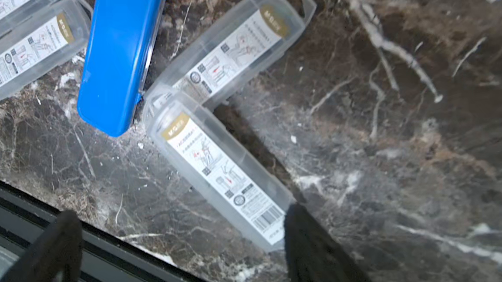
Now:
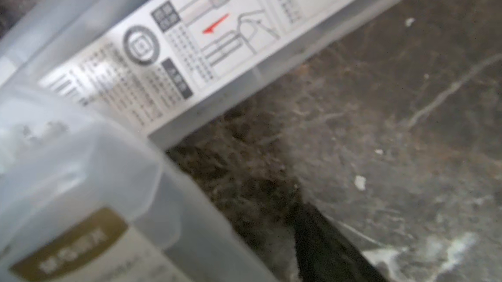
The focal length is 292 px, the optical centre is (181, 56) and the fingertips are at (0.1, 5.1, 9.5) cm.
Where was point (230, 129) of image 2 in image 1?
[234, 112]
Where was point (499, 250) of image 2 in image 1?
[377, 182]
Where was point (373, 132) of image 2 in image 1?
[294, 115]
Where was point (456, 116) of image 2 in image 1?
[333, 108]
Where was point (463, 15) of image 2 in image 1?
[324, 65]
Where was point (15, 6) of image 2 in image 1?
[159, 67]
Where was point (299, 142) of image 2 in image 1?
[263, 118]
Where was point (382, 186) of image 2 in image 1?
[304, 142]
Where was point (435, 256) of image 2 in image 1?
[341, 183]
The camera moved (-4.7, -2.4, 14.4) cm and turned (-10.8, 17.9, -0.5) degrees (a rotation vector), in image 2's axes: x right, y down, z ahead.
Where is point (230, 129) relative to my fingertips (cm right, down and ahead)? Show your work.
Same point in image 1: (234, 112)
Lens distortion: small
Without the rotation = (234, 112) rotated by (10.8, -17.9, 0.5) degrees = (141, 56)
Parallax in x = 141 - 230 = -89 px
Pixels from centre = 141 - 181 = -40 px
Depth = (focal length × move right - pixels from centre × move ahead) / parallax = (292 × (-4.7) - (-40) × 14.4) / (-89) = (-1372.4 - (-576)) / (-89) = -796.4 / (-89) = 8.9 cm
Right of the camera = (x - centre x) × depth / focal length = (230 - 181) × 8.9 / 292 = 1.5 cm
Down from the camera = (y - centre y) × depth / focal length = (129 - 56) × 8.9 / 292 = 2.2 cm
From the fingertips = (right, down, depth) - fingertips = (1.5, 2.2, 8.9) - (0.1, 5.1, 9.5) = (1.4, -2.9, -0.6) cm
Between the fingers? no
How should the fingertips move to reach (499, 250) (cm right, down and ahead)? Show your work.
Same point in image 1: (377, 182)
Lens distortion: small
Without the rotation = (377, 182) rotated by (10.8, -17.9, 0.5) degrees = (257, 110)
Parallax in x = 257 - 499 = -242 px
Pixels from centre = 257 - 181 = 76 px
Depth = (focal length × move right - pixels from centre × move ahead) / parallax = (292 × (-4.7) - 76 × 14.4) / (-242) = (-1372.4 - 1094.4) / (-242) = -2466.8 / (-242) = 10.2 cm
Right of the camera ≈ 11.1 cm
Down from the camera ≈ 6.3 cm
From the fingertips = (right, down, depth) - fingertips = (11.1, 6.3, 10.2) - (0.1, 5.1, 9.5) = (11.0, 1.2, 0.7) cm
Between the fingers? no
